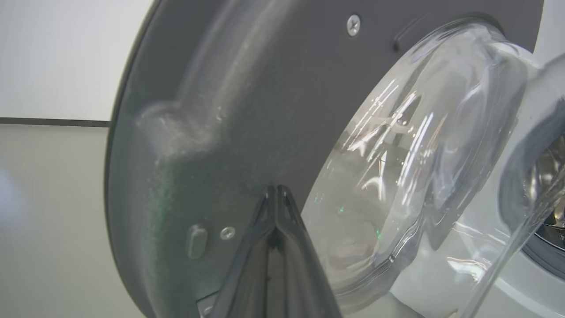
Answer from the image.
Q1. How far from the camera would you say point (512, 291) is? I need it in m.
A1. Relative to the camera, point (512, 291) sits at a depth of 0.36m.

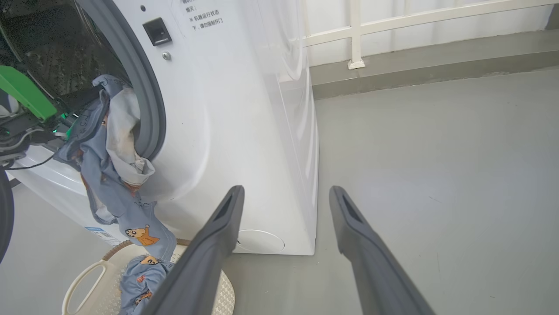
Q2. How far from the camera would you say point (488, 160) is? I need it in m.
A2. Relative to the camera, point (488, 160) sits at a depth of 0.53m.

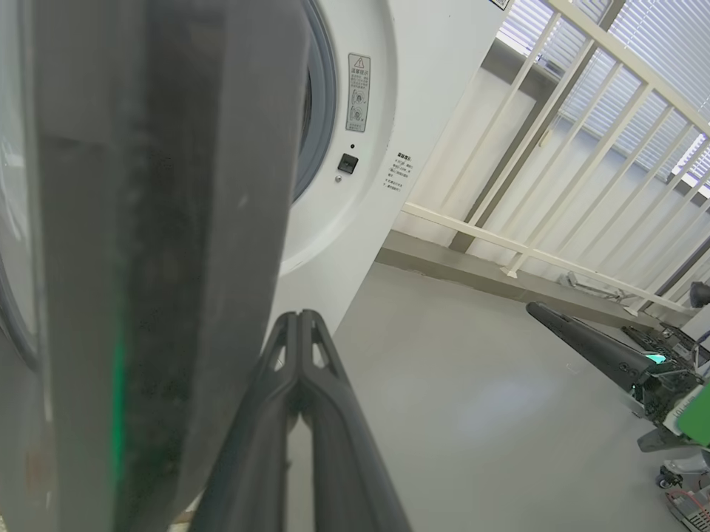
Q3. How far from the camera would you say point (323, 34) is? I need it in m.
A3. Relative to the camera, point (323, 34) sits at a depth of 0.38m.

